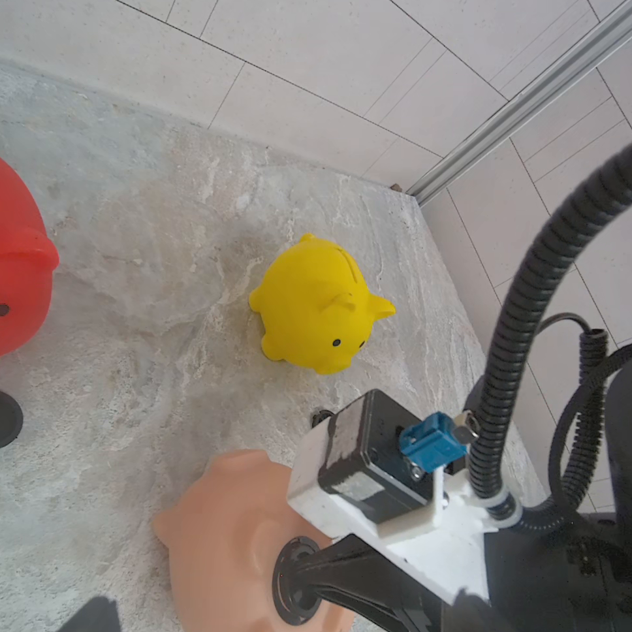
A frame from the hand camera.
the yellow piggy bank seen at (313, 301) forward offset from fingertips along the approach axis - 292 millimeters
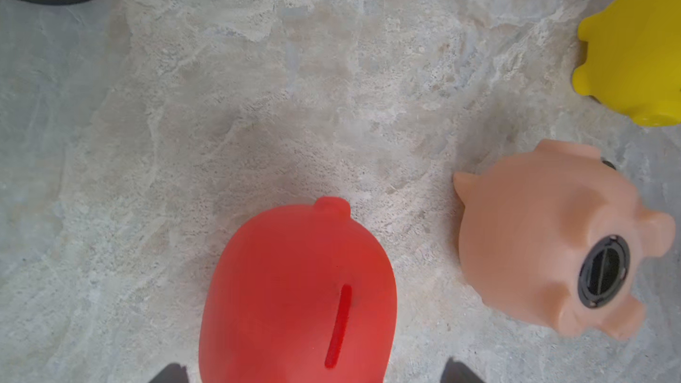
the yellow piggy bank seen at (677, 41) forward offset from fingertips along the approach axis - 199 millimeters
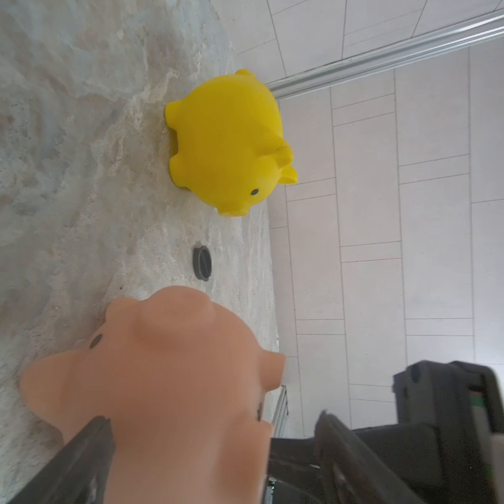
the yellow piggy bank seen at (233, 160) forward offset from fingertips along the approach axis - 189 millimeters
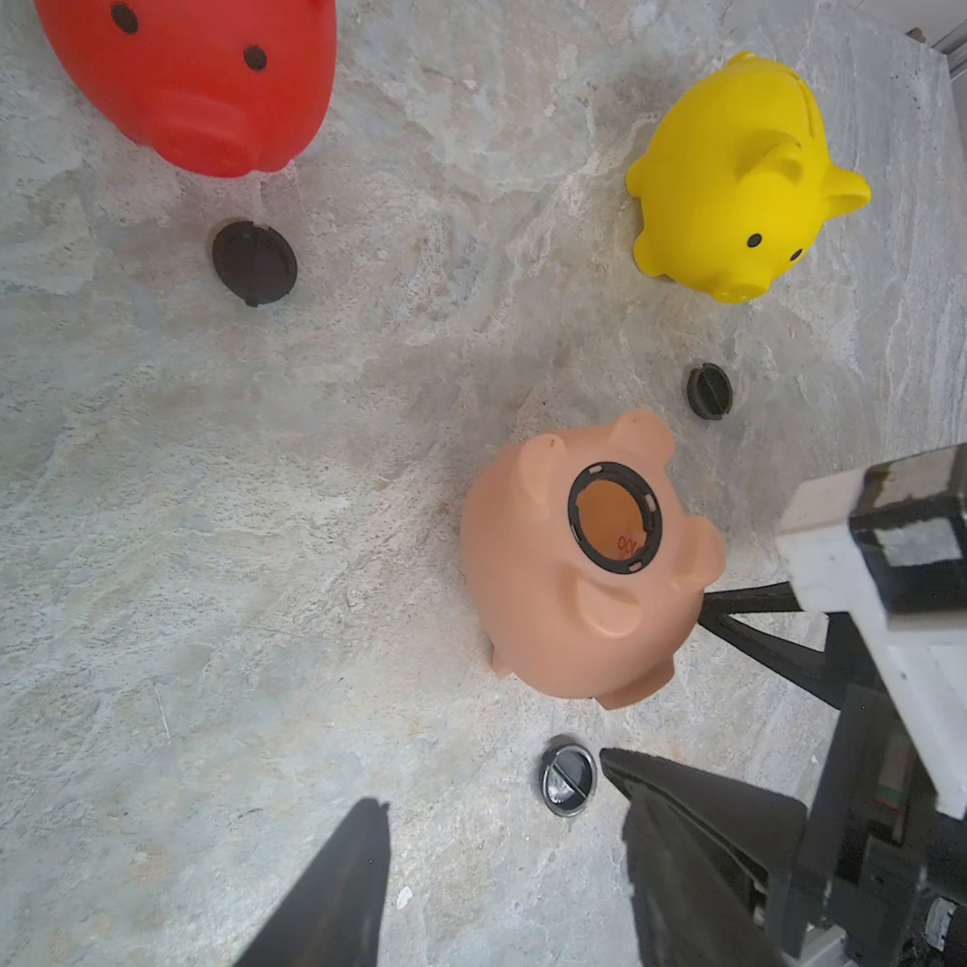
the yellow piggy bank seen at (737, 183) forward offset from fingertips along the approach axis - 264 millimeters
